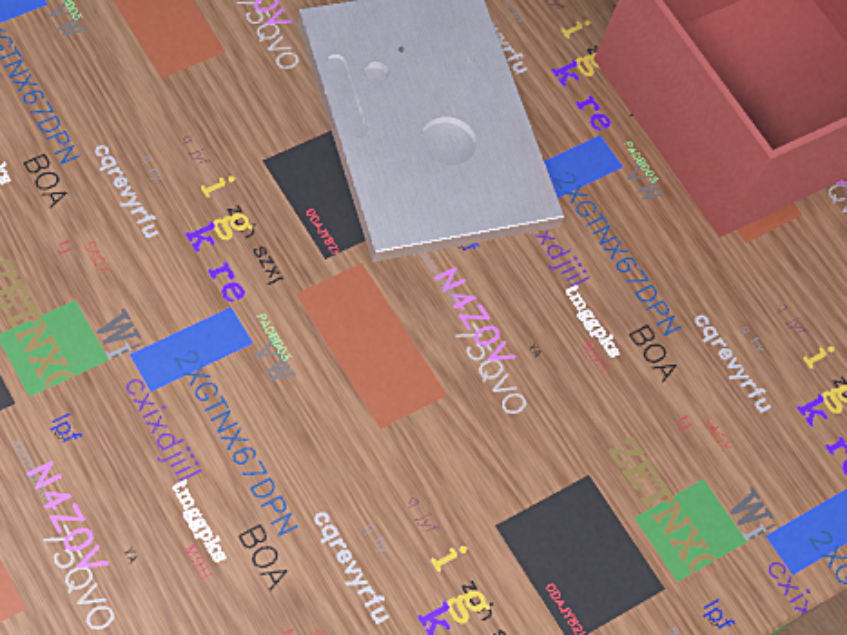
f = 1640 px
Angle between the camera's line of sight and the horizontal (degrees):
62°
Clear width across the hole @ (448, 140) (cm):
3.3 cm
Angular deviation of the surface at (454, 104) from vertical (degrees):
90°
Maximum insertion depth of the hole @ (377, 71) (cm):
0.6 cm
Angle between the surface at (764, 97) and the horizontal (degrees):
0°
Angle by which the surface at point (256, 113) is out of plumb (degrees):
90°
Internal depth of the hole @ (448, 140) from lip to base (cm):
0.6 cm
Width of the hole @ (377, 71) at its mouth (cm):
1.4 cm
